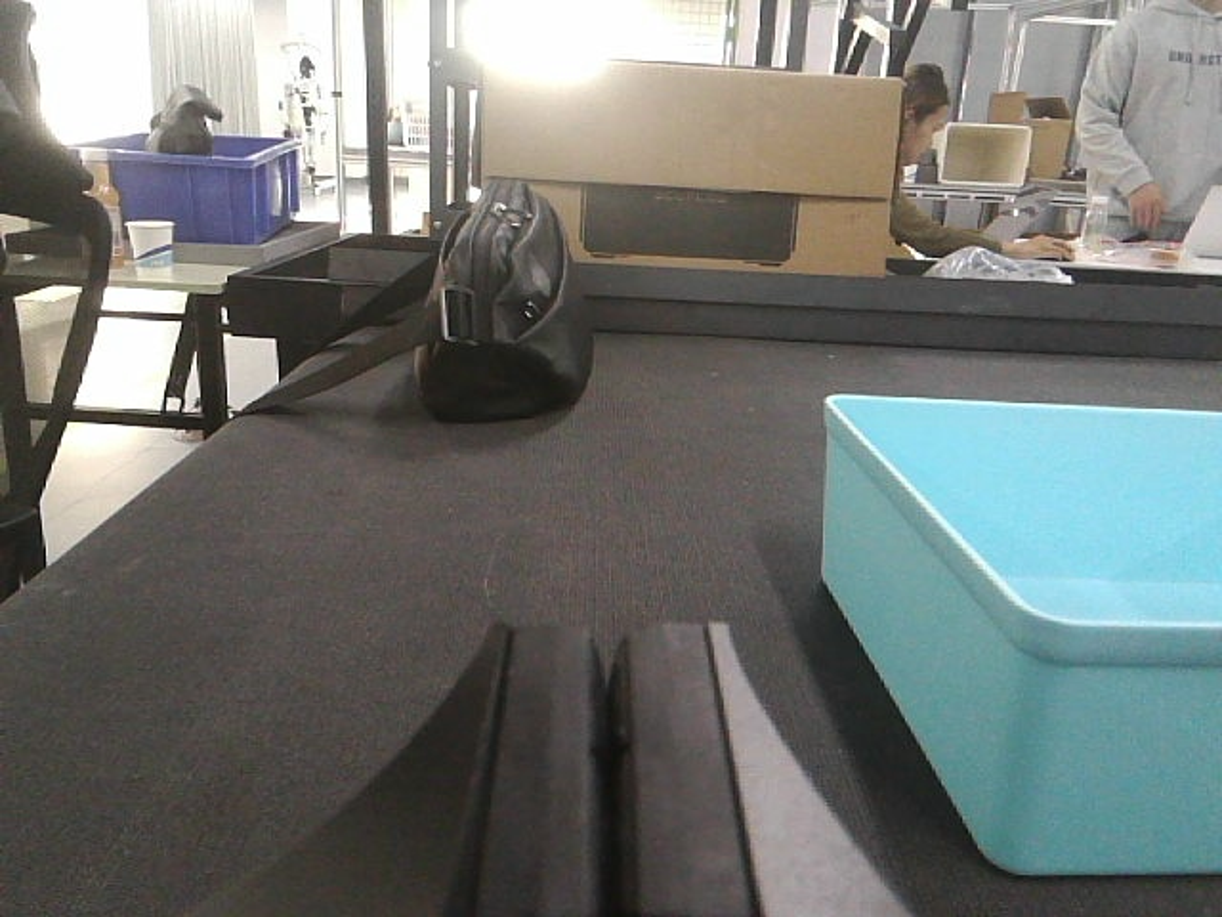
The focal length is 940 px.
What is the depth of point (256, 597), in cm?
47.5
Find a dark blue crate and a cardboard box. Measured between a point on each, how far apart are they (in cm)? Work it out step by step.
Dark blue crate: at (193, 190), depth ≈ 166.1 cm
Cardboard box: at (686, 165), depth ≈ 106.6 cm
Gap across the image ≈ 80.6 cm
Depth gap = 166.1 - 106.6 = 59.5 cm
Total distance = sqrt(gap across the image^2 + depth gap^2) = sqrt(80.6^2 + 59.5^2) = 100.2 cm
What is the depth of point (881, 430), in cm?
50.3
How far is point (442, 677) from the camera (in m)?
0.413
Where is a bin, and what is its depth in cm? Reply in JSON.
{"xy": [1032, 650], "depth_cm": 28.2}
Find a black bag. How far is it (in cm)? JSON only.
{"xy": [503, 308], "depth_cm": 73.3}
